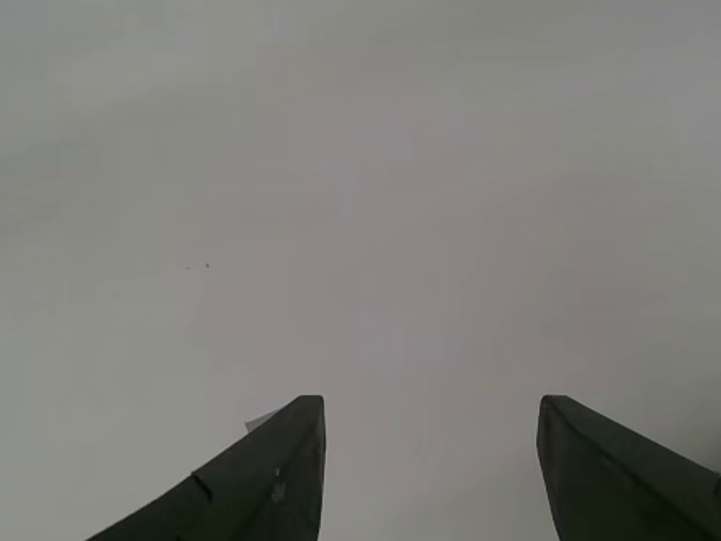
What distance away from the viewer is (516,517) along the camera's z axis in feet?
0.945

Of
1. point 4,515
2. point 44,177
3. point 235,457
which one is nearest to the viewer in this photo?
point 235,457

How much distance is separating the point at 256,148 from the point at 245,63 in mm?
46

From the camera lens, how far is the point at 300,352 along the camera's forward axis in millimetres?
305

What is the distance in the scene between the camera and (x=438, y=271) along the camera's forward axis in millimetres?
311

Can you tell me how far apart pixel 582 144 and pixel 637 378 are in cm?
11.8

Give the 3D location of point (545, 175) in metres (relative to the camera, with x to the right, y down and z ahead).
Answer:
(0.092, -0.047, 0.319)

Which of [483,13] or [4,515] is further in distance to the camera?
[483,13]

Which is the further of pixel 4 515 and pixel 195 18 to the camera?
pixel 195 18

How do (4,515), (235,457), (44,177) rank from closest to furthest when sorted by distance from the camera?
(235,457)
(4,515)
(44,177)

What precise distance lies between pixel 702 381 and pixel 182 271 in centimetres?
25.7

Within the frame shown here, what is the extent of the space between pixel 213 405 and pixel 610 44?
0.270m

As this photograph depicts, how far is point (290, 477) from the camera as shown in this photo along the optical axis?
76 mm

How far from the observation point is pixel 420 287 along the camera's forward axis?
310 mm

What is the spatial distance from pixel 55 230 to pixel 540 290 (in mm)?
241

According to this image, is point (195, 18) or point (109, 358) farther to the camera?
point (195, 18)

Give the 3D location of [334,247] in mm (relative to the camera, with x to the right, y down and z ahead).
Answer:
(-13, -11, 315)

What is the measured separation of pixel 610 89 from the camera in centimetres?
32.7

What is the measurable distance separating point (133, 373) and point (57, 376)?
0.037 metres

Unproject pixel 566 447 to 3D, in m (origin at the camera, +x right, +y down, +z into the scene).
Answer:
(0.030, 0.026, 0.090)

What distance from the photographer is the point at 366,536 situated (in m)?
0.288

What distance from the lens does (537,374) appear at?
300mm

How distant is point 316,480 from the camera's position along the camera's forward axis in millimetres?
93
